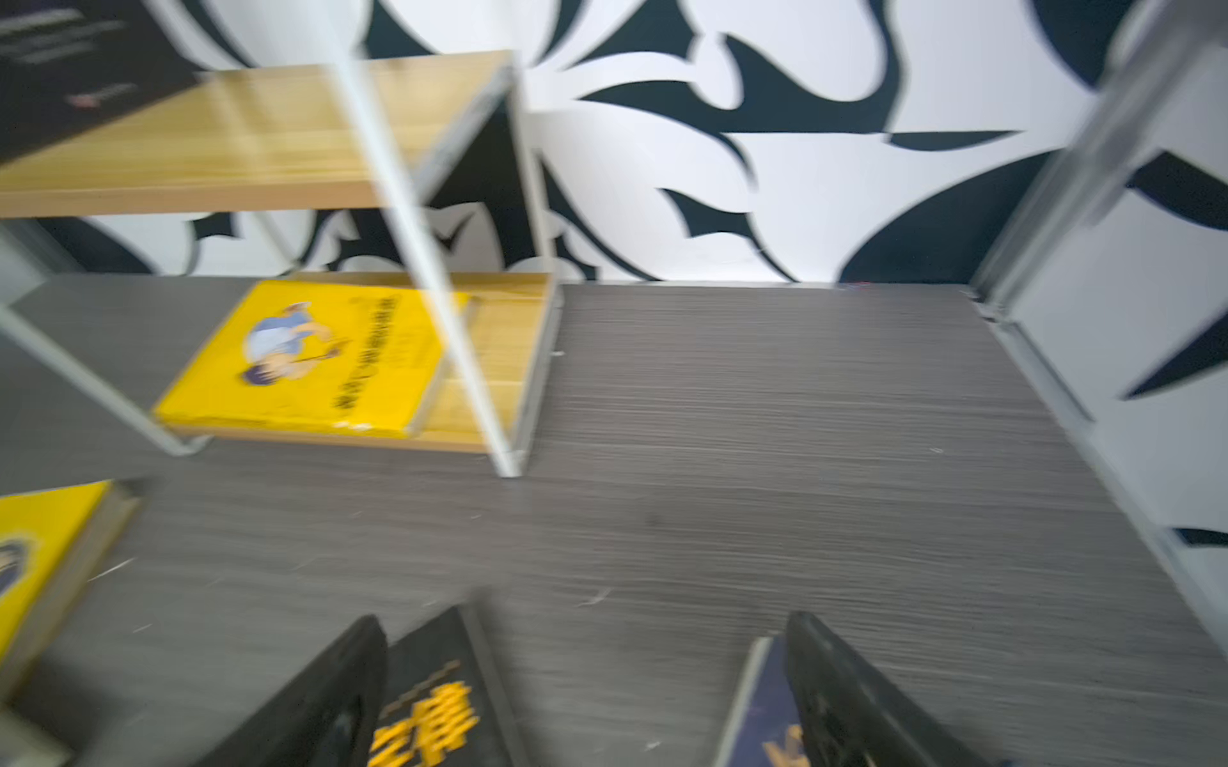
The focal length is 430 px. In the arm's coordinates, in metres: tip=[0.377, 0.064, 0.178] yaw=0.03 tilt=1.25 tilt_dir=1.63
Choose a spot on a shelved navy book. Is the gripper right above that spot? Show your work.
Shelved navy book: pixel (91, 62)
Going straight down, the gripper lands at: (614, 754)
Gap right in the image ≈ -0.283 m
Gap up in the image ≈ 0.281 m
Image right, in the arm's axes = (cos(yaw), sin(yaw)) = (cos(0.03), sin(0.03)) = (1.000, 0.030)
Image up, in the arm's axes = (-sin(yaw), cos(yaw)) = (-0.030, 1.000)
Move = gap right · image right + gap up · image up = -0.283 · (1.000, 0.030) + 0.281 · (-0.030, 1.000) = (-0.291, 0.273) m
Goal = tip + move = (0.377, 0.064) + (-0.291, 0.273) = (0.086, 0.337) m
Distance to move = √((-0.291)² + 0.273²) = 0.399 m
Lined up (within 0.02 m)? 0.399 ≥ 0.02, so no
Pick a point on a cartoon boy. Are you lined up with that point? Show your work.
Cartoon boy: pixel (275, 339)
Going straight down, the gripper lands at: (614, 754)
Gap right in the image ≈ -0.274 m
Gap up in the image ≈ 0.262 m
Image right, in the arm's axes = (cos(yaw), sin(yaw)) = (cos(0.03), sin(0.03)) = (1.000, 0.030)
Image up, in the arm's axes = (-sin(yaw), cos(yaw)) = (-0.030, 1.000)
Move = gap right · image right + gap up · image up = -0.274 · (1.000, 0.030) + 0.262 · (-0.030, 1.000) = (-0.282, 0.254) m
Goal = tip + move = (0.377, 0.064) + (-0.282, 0.254) = (0.095, 0.318) m
Distance to move = √((-0.282)² + 0.254²) = 0.380 m
Lined up (within 0.02 m)? 0.380 ≥ 0.02, so no
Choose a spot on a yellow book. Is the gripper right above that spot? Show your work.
Yellow book: pixel (322, 358)
Going straight down, the gripper lands at: (614, 754)
Gap right in the image ≈ -0.225 m
Gap up in the image ≈ 0.239 m
Image right, in the arm's axes = (cos(yaw), sin(yaw)) = (cos(0.03), sin(0.03)) = (1.000, 0.030)
Image up, in the arm's axes = (-sin(yaw), cos(yaw)) = (-0.030, 1.000)
Move = gap right · image right + gap up · image up = -0.225 · (1.000, 0.030) + 0.239 · (-0.030, 1.000) = (-0.232, 0.232) m
Goal = tip + move = (0.377, 0.064) + (-0.232, 0.232) = (0.145, 0.296) m
Distance to move = √((-0.232)² + 0.232²) = 0.328 m
Lined up (within 0.02 m)? 0.328 ≥ 0.02, so no
